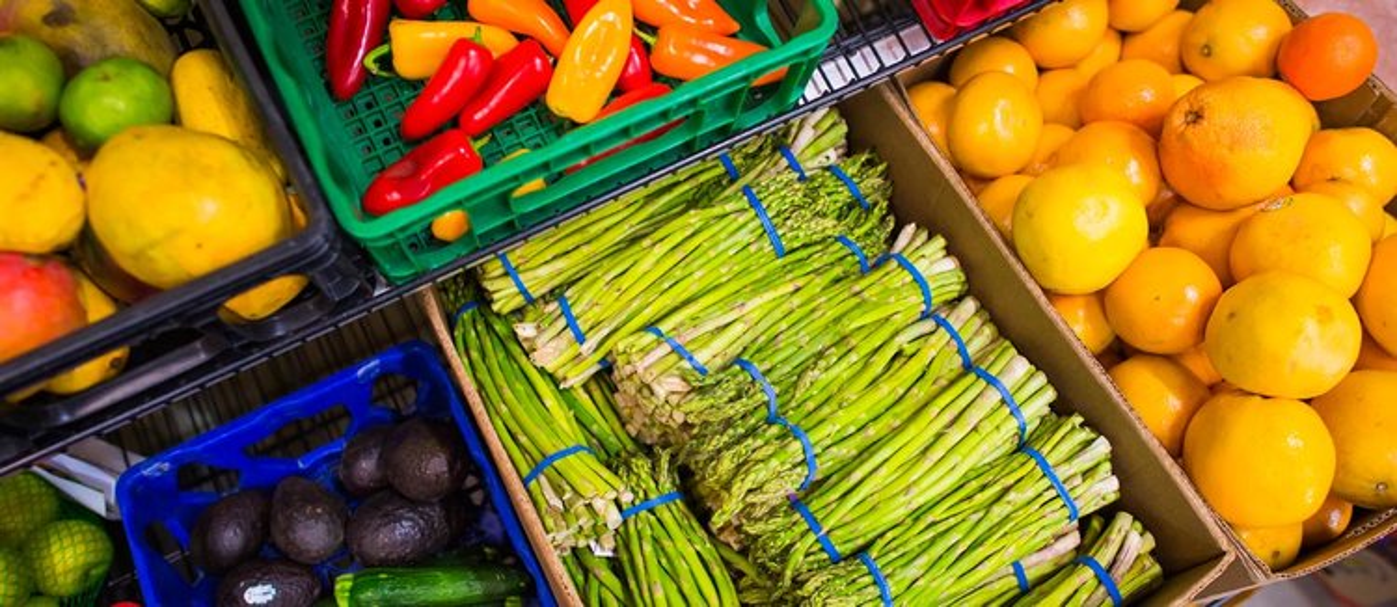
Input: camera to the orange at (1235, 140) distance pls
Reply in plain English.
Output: 34.9 inches, roughly.
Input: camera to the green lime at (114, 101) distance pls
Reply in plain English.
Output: 27.8 inches, roughly.
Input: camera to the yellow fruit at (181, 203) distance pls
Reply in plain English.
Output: 26.2 inches, roughly.
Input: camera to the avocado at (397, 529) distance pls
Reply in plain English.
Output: 37.1 inches, roughly.
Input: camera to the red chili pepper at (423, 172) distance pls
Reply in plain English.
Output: 30.0 inches, roughly.
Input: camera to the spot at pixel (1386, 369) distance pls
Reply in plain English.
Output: 35.8 inches, roughly.
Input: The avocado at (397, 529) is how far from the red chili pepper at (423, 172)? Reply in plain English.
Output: They're about 11.7 inches apart.
